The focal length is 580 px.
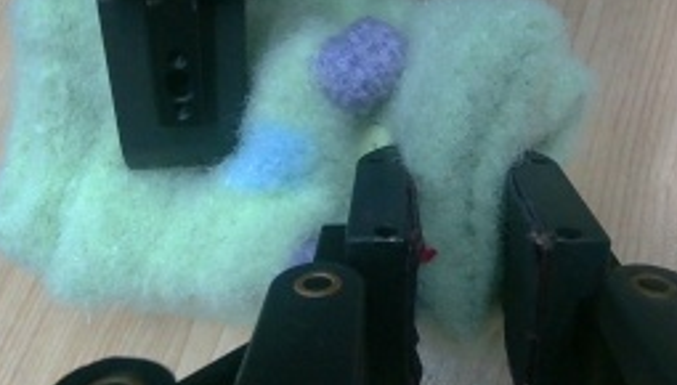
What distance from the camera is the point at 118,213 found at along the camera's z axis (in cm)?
11.3

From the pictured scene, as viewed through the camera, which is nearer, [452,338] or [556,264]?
[556,264]

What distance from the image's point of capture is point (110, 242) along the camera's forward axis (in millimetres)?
111

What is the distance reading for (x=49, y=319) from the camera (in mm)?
173

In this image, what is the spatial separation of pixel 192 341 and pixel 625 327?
0.105 metres

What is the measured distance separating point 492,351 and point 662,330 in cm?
5.9

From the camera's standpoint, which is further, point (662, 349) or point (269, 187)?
point (269, 187)

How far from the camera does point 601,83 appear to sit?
122 mm

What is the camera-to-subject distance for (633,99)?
0.385 feet

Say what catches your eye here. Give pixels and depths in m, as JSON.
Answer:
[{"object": "fuzzy green glove", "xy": [274, 163], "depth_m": 0.104}]

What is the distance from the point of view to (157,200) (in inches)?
4.50

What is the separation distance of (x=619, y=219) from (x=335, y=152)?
0.196 feet

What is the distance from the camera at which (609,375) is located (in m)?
0.069

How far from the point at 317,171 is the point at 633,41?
3.05 inches

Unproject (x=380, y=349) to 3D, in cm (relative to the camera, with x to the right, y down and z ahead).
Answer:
(0.6, 2.1, 7.7)

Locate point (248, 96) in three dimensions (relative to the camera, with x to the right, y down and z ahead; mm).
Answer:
(-16, -17, 104)

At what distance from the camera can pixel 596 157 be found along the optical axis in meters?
0.118

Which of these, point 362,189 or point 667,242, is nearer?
point 362,189
